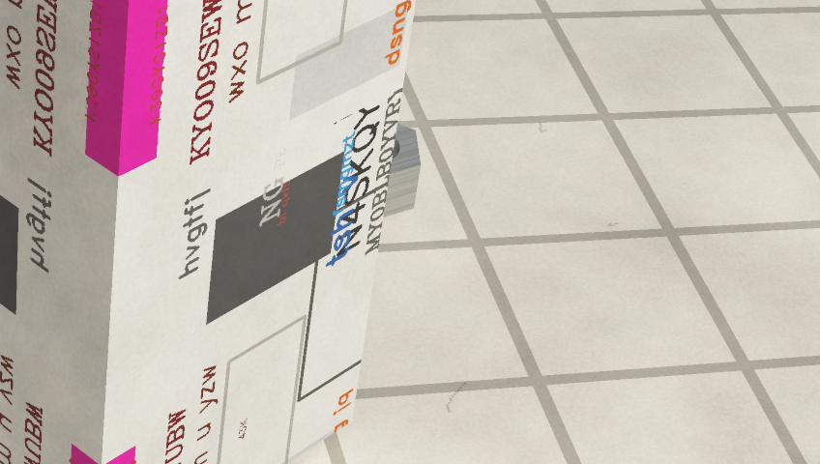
Checking: how far is the surface at 160,120 from my camera right now (mm)? 358
Checking: how far is the surface at 91,255 from my camera right now (mm)? 371
Checking: how far is the surface at 102,144 from my camera right now (mm)? 356
Checking: how far is the surface at 43,10 from my camera right now (mm)? 353
Checking: how far is the surface at 505,211 from my camera right now (mm)? 536
Checking: how far is the surface at 34,141 from my camera right now (mm)? 369
So how far away from us is the surface at 762,207 in this picture (mm)? 552
How far would I have to move to get from the surface at 102,144 to the surface at 505,211 in a straight line (mm)? 195
